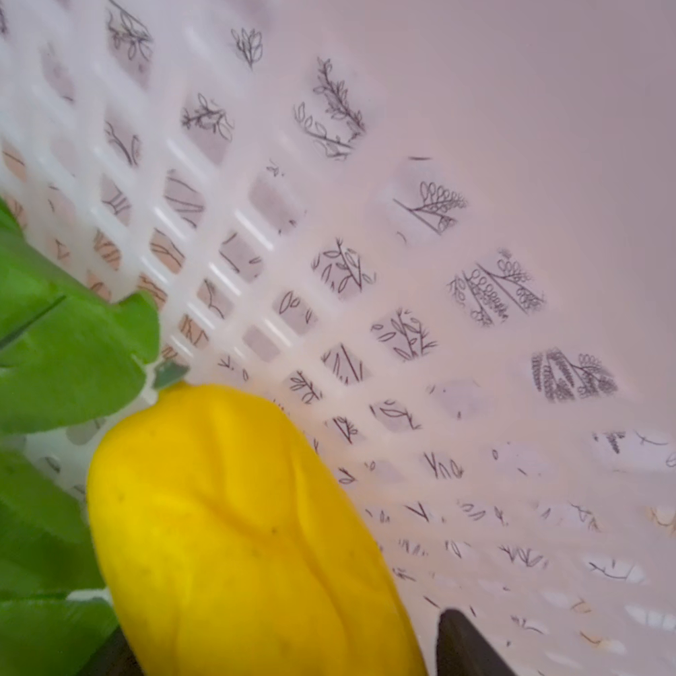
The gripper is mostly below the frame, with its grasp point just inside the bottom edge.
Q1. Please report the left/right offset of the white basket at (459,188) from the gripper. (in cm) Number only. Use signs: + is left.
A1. -1.5

